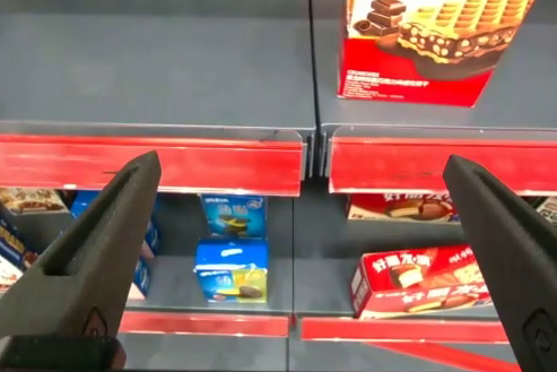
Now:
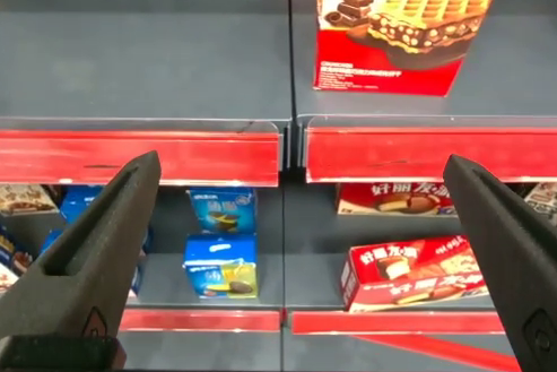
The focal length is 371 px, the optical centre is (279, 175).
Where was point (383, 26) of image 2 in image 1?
[413, 36]
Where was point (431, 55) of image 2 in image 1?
[460, 66]
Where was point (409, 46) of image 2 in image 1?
[439, 57]
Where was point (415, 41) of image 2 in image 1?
[445, 51]
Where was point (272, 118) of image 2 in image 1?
[297, 126]
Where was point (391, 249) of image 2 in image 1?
[404, 257]
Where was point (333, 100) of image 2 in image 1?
[358, 109]
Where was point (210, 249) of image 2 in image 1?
[222, 253]
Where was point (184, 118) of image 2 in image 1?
[206, 125]
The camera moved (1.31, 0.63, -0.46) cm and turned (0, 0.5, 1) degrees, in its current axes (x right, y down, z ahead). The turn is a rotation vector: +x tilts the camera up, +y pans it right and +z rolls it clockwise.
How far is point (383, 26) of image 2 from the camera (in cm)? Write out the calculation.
Match in image 1: (413, 36)
Lens distortion: small
Corrected for the turn = (413, 36) rotated by (0, -0.5, -1) degrees = (407, 34)
Parallax in x = 407 - 383 = 24 px
Pixels from centre = 407 - 279 = 128 px
Depth = (focal length · move right - pixels from centre · move ahead) / parallax = (371 · 1.31 - 128 · (-0.46)) / 24 = (486.01 - (-58.88)) / 24 = 544.89 / 24 = 22.7 cm
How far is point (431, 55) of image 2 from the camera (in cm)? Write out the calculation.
Match in image 1: (460, 66)
Lens distortion: small
Corrected for the turn = (460, 66) rotated by (0, -0.5, -1) degrees = (454, 63)
Parallax in x = 454 - 431 = 23 px
Pixels from centre = 454 - 279 = 175 px
Depth = (focal length · move right - pixels from centre · move ahead) / parallax = (371 · 1.31 - 175 · (-0.46)) / 23 = (486.01 - (-80.5)) / 23 = 566.51 / 23 = 24.6 cm
